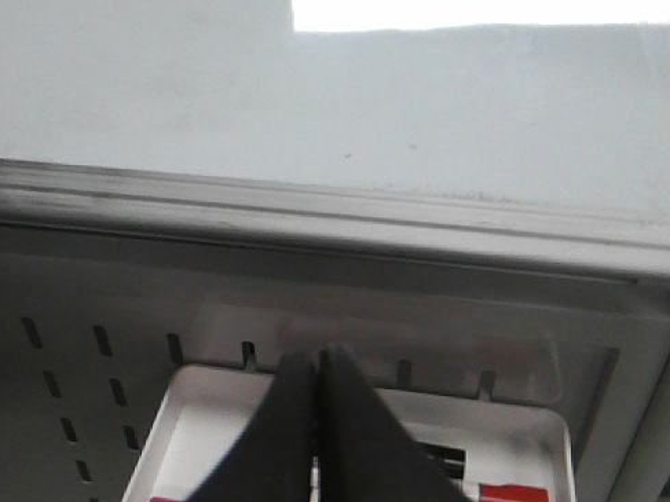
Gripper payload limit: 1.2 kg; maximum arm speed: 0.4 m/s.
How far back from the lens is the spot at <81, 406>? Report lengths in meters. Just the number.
0.397
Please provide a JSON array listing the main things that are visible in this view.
["dark gripper fingers", "white tray", "red items", "grey panel with slots", "metallic horizontal rail", "pale glossy surface"]
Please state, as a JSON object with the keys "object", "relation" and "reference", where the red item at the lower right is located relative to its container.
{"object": "red item", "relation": "in", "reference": "white tray"}
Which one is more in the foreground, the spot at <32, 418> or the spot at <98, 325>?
spot at <98, 325>
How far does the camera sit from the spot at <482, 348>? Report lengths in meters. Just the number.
0.331
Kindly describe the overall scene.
A blurred, dark gripper reaches up from the bottom of the view, in front of a white tray that holds some red items. Behind the tray is a grey panel with rows of slots, and above it a metallic rail runs across the scene. A pale, glossy surface with a bright reflection occupies the upper part.
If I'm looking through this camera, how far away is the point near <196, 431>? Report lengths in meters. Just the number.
0.352
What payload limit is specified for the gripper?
1.2 kg
